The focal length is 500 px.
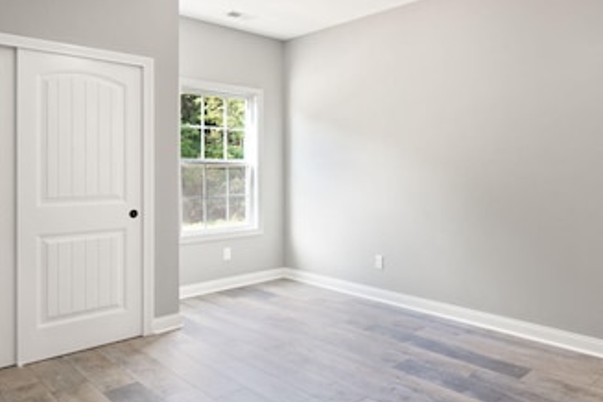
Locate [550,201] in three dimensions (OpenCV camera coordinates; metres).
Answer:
(1.82, 0.01, 3.40)

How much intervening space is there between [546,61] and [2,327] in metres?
4.04

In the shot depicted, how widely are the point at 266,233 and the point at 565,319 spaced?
10.7 ft

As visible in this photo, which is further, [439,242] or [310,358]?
[439,242]

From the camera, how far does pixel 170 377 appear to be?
126 inches

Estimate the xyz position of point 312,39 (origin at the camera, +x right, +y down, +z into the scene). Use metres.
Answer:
(0.15, -1.76, 5.33)

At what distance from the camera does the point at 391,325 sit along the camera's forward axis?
157 inches

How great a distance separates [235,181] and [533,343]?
11.1ft

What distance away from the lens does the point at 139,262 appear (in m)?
3.98

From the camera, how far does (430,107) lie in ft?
13.8

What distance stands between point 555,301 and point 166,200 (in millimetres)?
3023

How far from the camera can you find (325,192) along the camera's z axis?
528 cm

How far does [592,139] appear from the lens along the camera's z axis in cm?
315

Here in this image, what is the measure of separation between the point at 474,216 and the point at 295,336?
1682 millimetres

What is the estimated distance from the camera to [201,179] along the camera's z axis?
527 centimetres

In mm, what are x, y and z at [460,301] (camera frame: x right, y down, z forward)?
(1340, 830, 4051)

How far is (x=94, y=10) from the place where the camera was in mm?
3658

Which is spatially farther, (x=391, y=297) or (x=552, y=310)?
(x=391, y=297)

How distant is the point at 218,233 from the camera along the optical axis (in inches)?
209

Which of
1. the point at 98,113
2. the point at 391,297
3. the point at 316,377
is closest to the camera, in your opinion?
the point at 316,377

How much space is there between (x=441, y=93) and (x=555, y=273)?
173cm

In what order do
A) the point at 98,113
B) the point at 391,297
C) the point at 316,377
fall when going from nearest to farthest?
the point at 316,377
the point at 98,113
the point at 391,297

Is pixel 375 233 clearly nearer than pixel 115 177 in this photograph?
No
